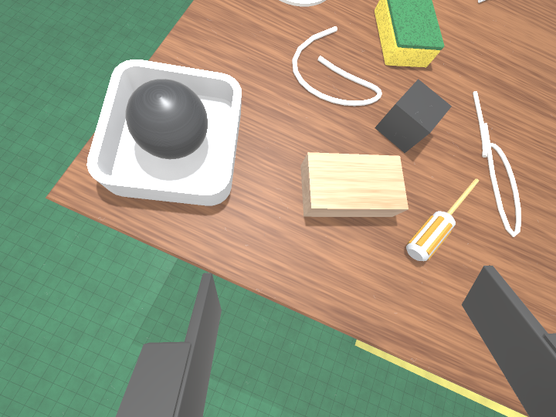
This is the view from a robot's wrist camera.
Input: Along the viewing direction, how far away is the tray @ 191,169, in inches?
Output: 10.8in
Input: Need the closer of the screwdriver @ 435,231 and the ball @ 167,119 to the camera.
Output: the ball
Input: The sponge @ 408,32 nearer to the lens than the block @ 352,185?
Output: no
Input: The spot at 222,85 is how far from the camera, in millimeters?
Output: 281mm
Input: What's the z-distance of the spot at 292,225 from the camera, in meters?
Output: 0.278m
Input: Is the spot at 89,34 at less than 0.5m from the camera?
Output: no
